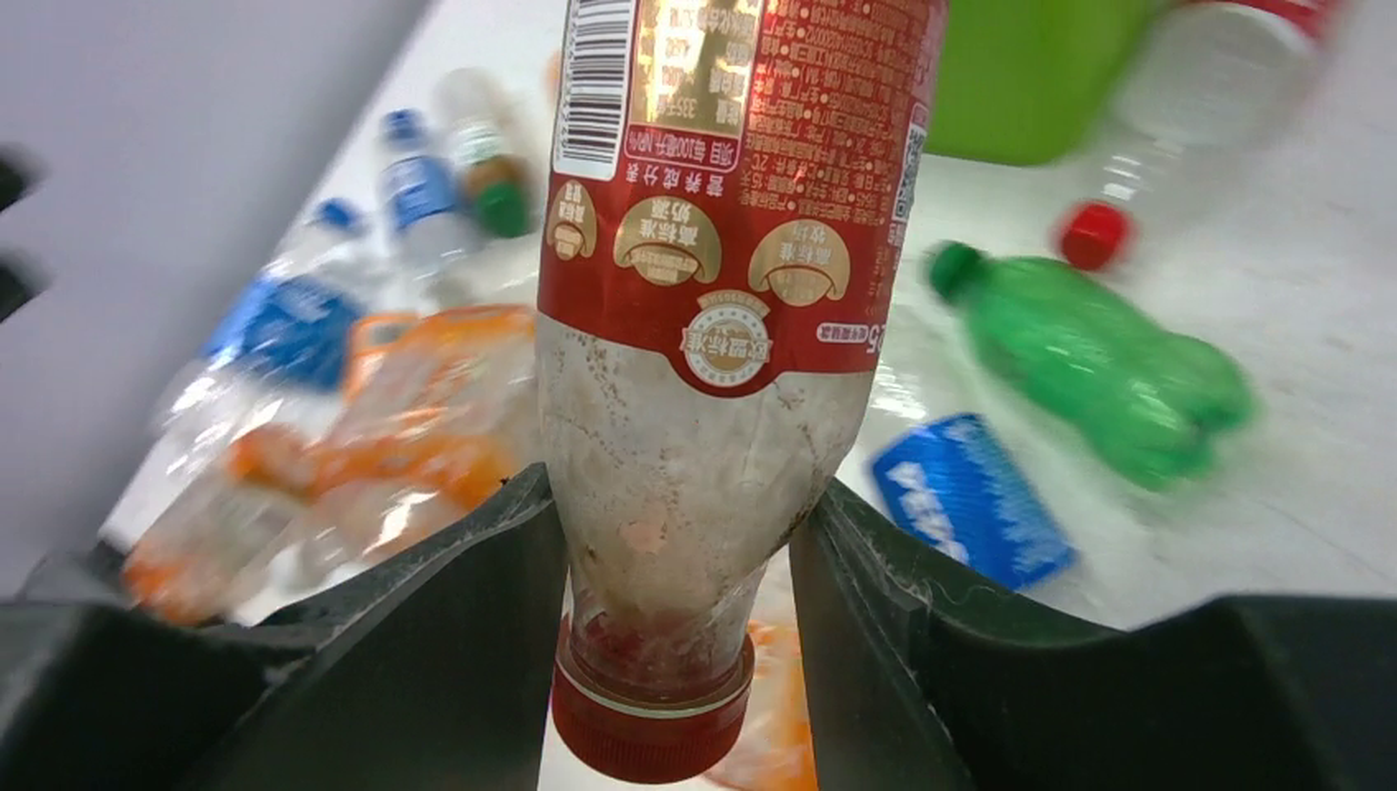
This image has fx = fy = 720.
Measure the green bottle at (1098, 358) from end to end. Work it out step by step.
Physical span ≈ 15.3 cm
Edge pixels: (949, 246), (1211, 443)
Span in pixels = sqrt((1211 - 949)^2 + (443 - 246)^2) = 328 px
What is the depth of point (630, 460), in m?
0.10
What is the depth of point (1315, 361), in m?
0.31
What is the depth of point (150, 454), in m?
0.66
